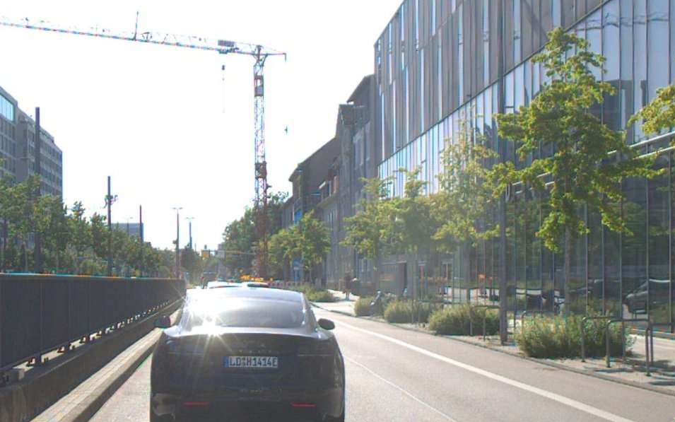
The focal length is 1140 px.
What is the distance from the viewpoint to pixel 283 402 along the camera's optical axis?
10270mm

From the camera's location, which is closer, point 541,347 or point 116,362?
point 116,362

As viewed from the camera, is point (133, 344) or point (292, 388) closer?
point (292, 388)

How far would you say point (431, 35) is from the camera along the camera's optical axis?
61.8 meters

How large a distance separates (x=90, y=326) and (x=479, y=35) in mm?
35402

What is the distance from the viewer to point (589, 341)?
2501 centimetres

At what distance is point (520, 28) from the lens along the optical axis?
43.6 meters

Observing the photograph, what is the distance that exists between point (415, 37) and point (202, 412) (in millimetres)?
57455

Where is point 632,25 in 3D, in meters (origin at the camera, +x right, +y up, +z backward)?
(7.96, 4.76, -32.05)

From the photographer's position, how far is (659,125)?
55.7 ft

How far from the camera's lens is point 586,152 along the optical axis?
2529 cm

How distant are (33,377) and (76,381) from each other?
3.16 meters

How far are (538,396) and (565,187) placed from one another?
9.68m

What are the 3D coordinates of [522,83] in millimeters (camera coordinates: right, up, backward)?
(6755, 4466, -42911)

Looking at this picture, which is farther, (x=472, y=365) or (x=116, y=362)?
(x=472, y=365)

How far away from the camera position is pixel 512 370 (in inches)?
826

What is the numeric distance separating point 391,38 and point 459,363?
54.6m

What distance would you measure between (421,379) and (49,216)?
159 feet

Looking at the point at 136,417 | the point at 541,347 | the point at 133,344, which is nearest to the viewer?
the point at 136,417

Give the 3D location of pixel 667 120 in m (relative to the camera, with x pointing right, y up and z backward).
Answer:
(4.71, 1.22, -16.89)

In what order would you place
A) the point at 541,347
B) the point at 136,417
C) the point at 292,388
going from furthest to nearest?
the point at 541,347 → the point at 136,417 → the point at 292,388

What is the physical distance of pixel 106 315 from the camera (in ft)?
65.9

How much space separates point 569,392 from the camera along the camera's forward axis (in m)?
16.6
